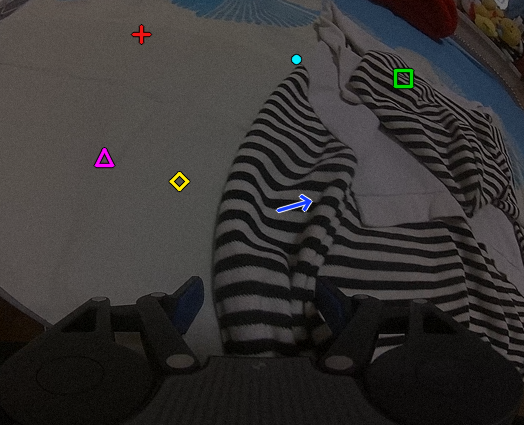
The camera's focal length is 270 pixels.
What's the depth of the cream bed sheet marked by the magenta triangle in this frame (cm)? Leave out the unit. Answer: 18.5
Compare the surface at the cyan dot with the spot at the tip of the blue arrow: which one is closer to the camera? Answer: spot at the tip of the blue arrow
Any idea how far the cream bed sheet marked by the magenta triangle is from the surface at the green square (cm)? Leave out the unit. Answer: 34.0
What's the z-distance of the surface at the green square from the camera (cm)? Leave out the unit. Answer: 27.8
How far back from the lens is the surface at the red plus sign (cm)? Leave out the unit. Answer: 25.6
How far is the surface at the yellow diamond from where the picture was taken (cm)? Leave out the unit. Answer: 19.4
